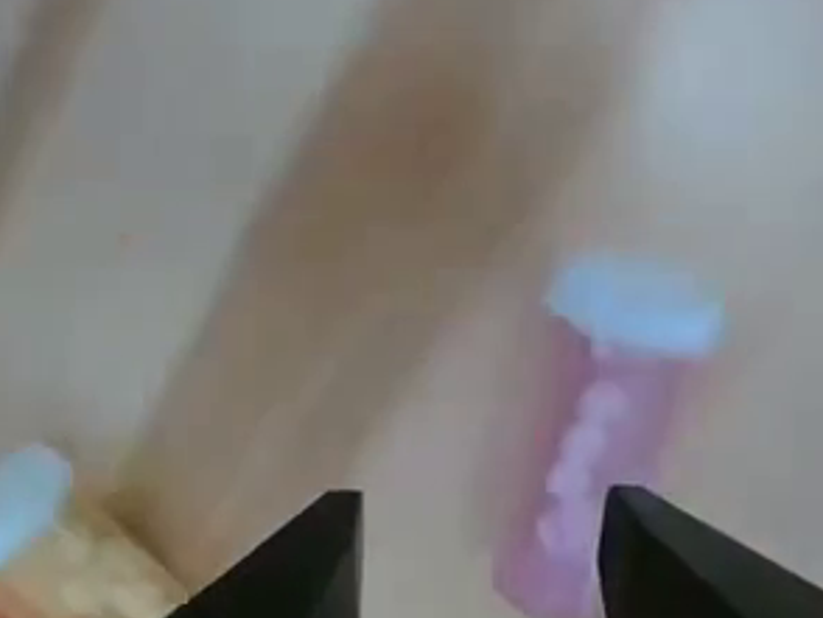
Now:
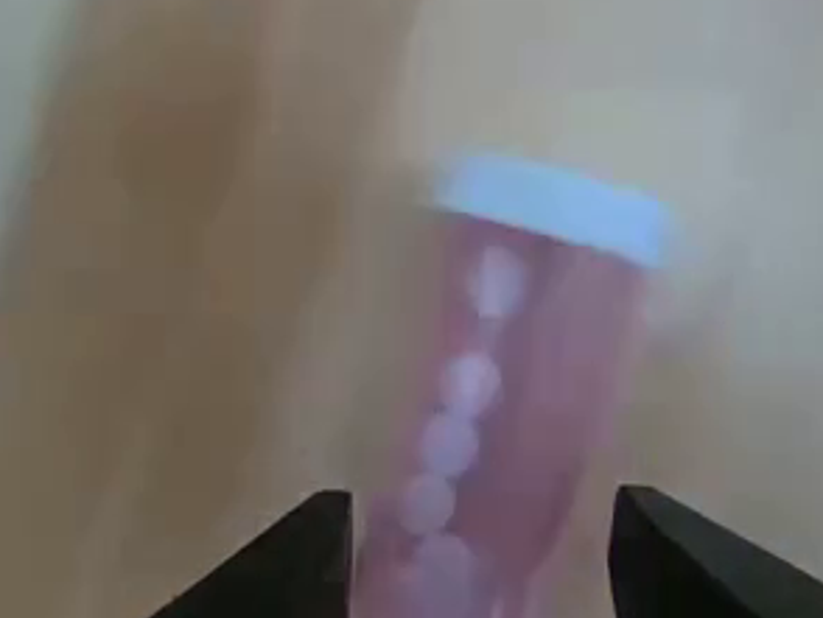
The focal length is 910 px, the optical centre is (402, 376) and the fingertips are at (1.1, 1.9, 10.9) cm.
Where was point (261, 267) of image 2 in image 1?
[437, 276]
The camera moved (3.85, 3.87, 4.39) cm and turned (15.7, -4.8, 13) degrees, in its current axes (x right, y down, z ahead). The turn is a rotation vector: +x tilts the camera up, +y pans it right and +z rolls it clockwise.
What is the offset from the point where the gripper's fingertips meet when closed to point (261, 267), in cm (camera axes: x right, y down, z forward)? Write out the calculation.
In image 1: (437, 276)
Lens distortion: small
Corrected for the turn = (437, 276) rotated by (-15.7, 4.8, -13) degrees = (519, 511)
Shift in x = 519 − 261 = 258 px
Pixels from centre = 519 − 402 = 117 px
Depth = (focal length × move right − pixels from centre × move ahead) ÷ shift = (910 × 3.85 − 117 × 4.39) ÷ 258 = (3503.5 − 513.63) ÷ 258 = 2989.87 ÷ 258 = 11.6 cm
Right of the camera = (x − centre x) × depth ÷ focal length = (261 − 402) × 11.6 ÷ 910 = -1.8 cm
Down from the camera = (y − centre y) × depth ÷ focal length = (267 − 376) × 11.6 ÷ 910 = -1.4 cm
Offset = (right, down, depth) − fingertips = (-1.8, -1.4, 11.6) − (1.1, 1.9, 10.9) = (-2.9, -3.3, 0.7) cm
Between the fingers? no
